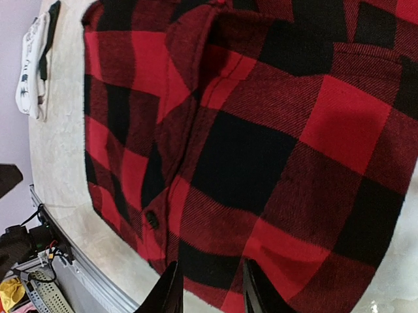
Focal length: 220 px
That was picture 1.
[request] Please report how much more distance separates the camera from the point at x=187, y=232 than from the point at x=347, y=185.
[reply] 35 mm.
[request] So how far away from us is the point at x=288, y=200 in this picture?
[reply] 92 mm.
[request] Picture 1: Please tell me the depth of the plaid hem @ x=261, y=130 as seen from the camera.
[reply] 98 mm.
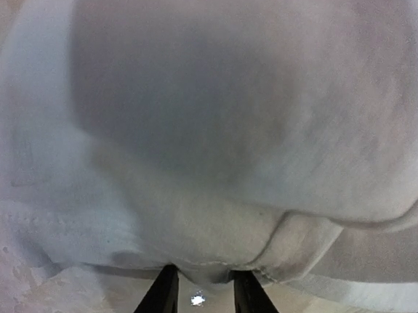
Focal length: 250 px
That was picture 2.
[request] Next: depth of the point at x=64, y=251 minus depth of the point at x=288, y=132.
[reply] 22 mm.
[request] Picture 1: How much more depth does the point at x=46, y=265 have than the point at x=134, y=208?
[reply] 456 mm.
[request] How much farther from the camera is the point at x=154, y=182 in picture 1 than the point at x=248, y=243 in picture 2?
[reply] 53 mm.
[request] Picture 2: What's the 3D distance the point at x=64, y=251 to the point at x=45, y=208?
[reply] 23 mm.
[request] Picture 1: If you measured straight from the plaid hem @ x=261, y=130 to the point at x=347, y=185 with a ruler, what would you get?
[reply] 49 mm.
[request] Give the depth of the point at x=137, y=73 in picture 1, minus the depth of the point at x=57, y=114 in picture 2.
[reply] 58 mm.
